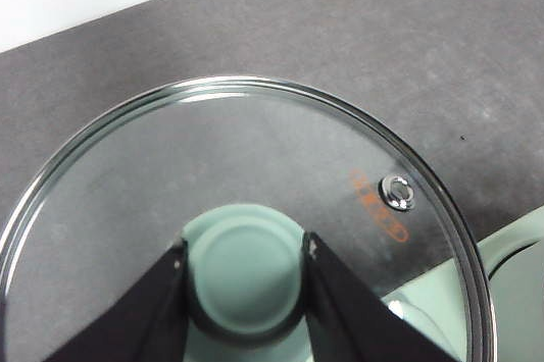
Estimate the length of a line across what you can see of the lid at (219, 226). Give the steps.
Physical size: about 15.2 cm
Edge pixels: (5, 229), (462, 224)
Size in the image = sqrt((462 - 5)^2 + (229 - 224)^2) = 457 px
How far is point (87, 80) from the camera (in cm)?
46.2
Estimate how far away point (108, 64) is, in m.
0.47
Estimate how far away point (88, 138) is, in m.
0.17
